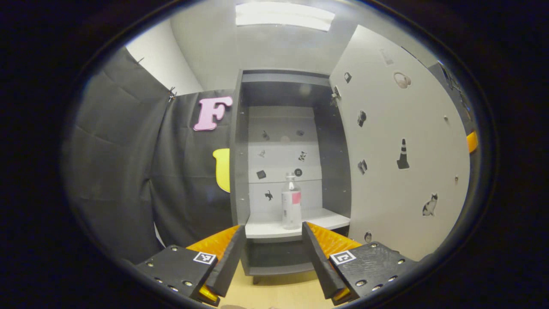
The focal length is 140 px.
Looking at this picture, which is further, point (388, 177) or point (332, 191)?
point (332, 191)

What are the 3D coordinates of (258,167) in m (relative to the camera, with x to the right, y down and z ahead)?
(-0.079, 0.063, 0.693)

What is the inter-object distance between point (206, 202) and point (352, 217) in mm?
851

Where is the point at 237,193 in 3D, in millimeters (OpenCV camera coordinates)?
(-103, 118, 366)

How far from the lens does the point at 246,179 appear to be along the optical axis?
0.583 m

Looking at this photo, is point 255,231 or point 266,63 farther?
point 266,63

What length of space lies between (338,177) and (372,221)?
275mm

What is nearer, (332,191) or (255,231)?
(255,231)

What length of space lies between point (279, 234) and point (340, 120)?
51.2 centimetres

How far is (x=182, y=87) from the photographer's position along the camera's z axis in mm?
1532

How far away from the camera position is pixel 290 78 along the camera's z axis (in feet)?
1.575

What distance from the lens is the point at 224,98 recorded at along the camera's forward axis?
3.312 ft

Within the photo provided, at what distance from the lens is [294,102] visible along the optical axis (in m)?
0.718

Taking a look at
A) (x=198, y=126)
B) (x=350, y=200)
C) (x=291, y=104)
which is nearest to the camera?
(x=350, y=200)

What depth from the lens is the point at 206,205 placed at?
2.615ft

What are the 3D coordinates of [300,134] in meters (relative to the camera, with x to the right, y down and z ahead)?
(0.146, -0.138, 0.748)

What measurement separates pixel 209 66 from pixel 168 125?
5.595 feet

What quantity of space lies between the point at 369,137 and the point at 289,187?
298mm

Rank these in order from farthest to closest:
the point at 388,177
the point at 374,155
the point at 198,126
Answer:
1. the point at 198,126
2. the point at 374,155
3. the point at 388,177

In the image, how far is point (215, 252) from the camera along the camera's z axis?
7.9cm

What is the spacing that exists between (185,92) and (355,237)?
2.600 m

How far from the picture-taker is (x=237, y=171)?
0.393m

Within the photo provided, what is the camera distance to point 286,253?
0.493 meters
